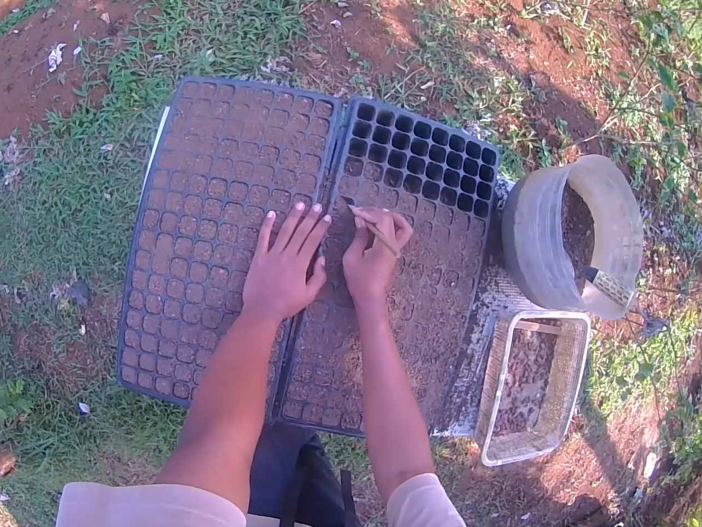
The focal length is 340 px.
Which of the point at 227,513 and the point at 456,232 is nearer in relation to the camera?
the point at 227,513

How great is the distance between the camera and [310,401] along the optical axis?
48.4 centimetres

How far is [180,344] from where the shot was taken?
0.451 metres

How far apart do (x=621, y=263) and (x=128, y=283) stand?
837mm

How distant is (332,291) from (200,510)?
0.367 m

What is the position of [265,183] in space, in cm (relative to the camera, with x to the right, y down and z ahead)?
(-12.2, -11.7, 47.0)

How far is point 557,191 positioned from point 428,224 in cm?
20.7

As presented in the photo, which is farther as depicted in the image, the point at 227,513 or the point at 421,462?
the point at 421,462

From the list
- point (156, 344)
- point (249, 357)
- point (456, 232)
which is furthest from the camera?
point (456, 232)

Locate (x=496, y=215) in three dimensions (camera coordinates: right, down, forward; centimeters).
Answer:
(27.0, -8.9, 58.1)

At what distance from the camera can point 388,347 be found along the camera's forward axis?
1.395 ft

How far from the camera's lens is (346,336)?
489mm

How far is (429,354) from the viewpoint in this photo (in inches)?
20.29

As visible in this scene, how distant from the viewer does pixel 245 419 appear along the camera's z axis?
0.238 metres

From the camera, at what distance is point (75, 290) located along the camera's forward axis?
1096mm

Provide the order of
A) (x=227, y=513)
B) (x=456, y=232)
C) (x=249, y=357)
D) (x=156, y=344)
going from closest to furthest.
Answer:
(x=227, y=513) → (x=249, y=357) → (x=156, y=344) → (x=456, y=232)

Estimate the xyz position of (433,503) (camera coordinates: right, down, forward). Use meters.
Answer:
(0.092, 0.238, 0.271)

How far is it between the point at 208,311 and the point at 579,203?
0.699 m

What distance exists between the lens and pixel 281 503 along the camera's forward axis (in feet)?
1.525

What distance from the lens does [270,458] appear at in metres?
0.563

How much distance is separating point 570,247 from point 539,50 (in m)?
1.488

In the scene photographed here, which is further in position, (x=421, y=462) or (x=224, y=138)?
(x=224, y=138)

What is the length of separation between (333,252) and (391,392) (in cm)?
21.4
